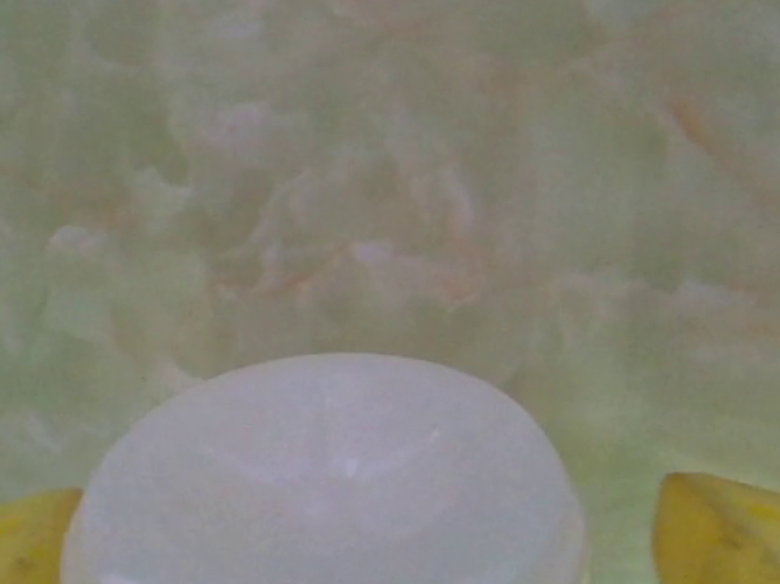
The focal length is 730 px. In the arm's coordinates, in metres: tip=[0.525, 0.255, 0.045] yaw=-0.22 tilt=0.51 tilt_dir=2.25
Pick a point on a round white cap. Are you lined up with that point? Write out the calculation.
Round white cap: at (314, 515)
Spot straight below the gripper: (441, 439)
Offset right in the picture ≈ 0.003 m
Offset up in the picture ≈ 0.011 m (measured parallel to the ground, though from here the point appears below the landing spot)
Picture right, in the arm's axes = (cos(yaw), sin(yaw)) = (cos(-0.22), sin(-0.22)) = (0.976, -0.218)
Picture up, in the arm's axes = (-sin(yaw), cos(yaw)) = (0.218, 0.976)
Move = offset right × picture right + offset up × picture up = 0.003 × (0.976, -0.218) + 0.011 × (0.218, 0.976) = (0.005, 0.010) m
Target = tip + move = (0.525, 0.255) + (0.005, 0.010) = (0.530, 0.265) m
Distance to move = √(0.005² + 0.010²) = 0.011 m
Lined up (within 0.02 m)? 0.011 < 0.02, so yes
